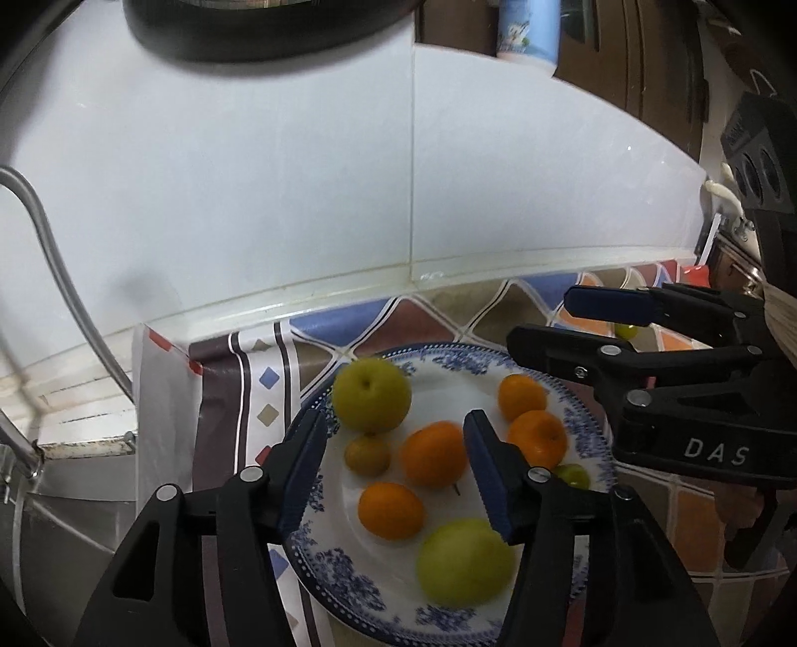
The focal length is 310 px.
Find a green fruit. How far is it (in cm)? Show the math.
Pixel: (372, 394)
Edges: (331, 395), (411, 395)
Size in pixels = 411 - 331 = 80 px
Actual size: about 4.8 cm
Depth = focal length * actual size / size in pixels = 310 * 4.8 / 80 = 18.6 cm
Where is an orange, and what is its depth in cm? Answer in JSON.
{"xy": [391, 510], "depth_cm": 13.4}
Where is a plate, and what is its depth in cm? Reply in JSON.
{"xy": [361, 576], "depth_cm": 12.1}
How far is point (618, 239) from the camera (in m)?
0.322
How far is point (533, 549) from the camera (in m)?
0.046
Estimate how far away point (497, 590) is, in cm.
9.3
